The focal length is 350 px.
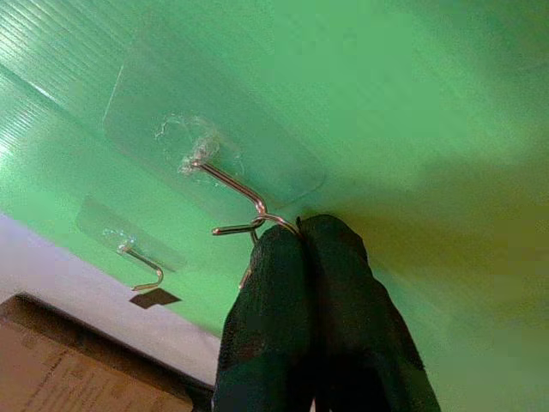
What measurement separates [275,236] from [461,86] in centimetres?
4.9

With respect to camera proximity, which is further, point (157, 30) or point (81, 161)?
point (81, 161)

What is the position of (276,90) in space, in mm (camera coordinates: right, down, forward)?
(0, -24, 75)

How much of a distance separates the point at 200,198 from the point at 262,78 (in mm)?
46

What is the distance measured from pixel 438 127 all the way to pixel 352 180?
0.076 ft

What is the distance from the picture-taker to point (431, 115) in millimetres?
69

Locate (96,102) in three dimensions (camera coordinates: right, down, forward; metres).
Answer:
(-0.046, -0.026, 0.090)

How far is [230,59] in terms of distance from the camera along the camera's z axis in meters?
0.072

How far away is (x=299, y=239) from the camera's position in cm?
8.5

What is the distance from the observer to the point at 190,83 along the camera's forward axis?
7.9 cm

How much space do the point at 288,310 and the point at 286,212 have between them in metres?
0.043

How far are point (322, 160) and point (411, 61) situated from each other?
0.029 m

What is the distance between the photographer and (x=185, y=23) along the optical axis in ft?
0.226

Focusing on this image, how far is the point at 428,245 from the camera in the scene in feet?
0.307

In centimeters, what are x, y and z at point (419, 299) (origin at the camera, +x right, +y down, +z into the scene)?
(4.8, 3.2, 11.4)

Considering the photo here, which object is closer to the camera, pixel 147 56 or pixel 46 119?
pixel 147 56

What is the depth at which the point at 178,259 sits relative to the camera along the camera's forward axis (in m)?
0.157

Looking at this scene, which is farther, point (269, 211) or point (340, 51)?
point (269, 211)

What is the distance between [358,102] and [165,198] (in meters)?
0.070

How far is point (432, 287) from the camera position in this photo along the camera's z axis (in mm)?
107

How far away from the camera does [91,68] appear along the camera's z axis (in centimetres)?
8.2
